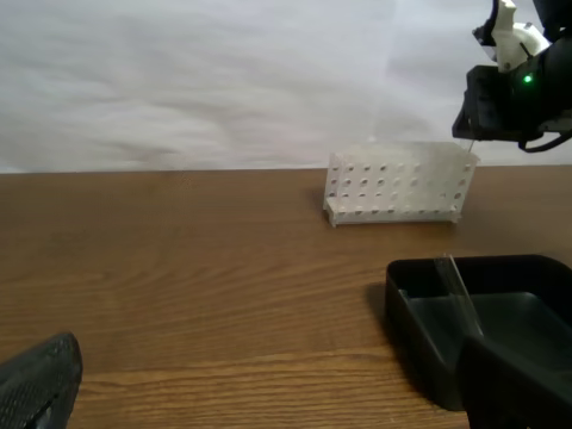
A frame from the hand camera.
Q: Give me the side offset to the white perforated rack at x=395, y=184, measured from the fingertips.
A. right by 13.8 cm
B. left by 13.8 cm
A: A
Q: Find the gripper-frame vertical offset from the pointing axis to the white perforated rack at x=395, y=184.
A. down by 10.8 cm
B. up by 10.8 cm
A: A
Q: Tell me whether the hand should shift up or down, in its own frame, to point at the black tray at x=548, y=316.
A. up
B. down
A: B
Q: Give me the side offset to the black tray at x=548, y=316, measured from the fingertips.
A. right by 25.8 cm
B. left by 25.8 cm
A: A
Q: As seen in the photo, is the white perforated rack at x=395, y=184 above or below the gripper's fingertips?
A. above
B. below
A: A
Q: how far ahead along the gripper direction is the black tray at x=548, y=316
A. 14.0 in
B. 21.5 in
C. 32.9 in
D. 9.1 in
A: D
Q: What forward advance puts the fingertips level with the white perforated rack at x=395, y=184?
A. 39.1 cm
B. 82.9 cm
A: A
